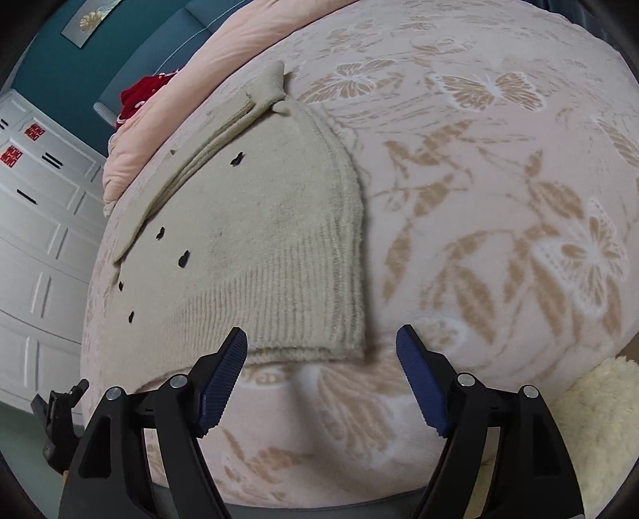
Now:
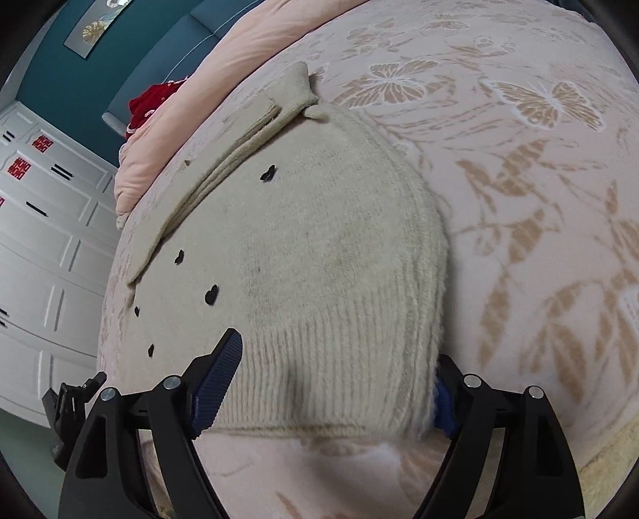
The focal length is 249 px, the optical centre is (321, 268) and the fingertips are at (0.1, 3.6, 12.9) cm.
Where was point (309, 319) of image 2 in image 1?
[253, 268]
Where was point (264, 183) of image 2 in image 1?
[233, 167]
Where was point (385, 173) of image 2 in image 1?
[321, 154]
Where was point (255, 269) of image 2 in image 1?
[218, 234]
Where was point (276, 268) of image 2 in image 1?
[233, 232]
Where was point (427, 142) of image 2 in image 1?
[364, 128]
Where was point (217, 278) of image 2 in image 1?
[188, 245]
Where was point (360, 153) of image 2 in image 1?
[306, 139]
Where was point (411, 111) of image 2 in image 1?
[358, 104]
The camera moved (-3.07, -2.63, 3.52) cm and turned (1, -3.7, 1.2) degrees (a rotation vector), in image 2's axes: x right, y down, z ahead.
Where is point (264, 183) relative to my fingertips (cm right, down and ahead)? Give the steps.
Match in image 1: (233, 167)
Lens distortion: too large to triangulate
Estimated depth ≈ 22.4 cm
Right of the camera ≈ -5.4 cm
Down from the camera ≈ -8.1 cm
Offset = (right, down, depth) - fingertips = (-5.4, -8.1, 22.4) - (0.1, 3.6, 12.9) = (-5.5, -11.7, 9.5) cm
Would closing now pinch that exact spot? no
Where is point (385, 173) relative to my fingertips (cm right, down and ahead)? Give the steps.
Match in image 1: (321, 154)
Lens distortion: too large to triangulate
Estimated depth ≈ 14.3 cm
Right of the camera ≈ 4.0 cm
Down from the camera ≈ -5.9 cm
Offset = (right, down, depth) - fingertips = (4.0, -5.9, 14.3) - (0.1, 3.6, 12.9) = (3.9, -9.5, 1.4) cm
Would closing now pinch that exact spot? no
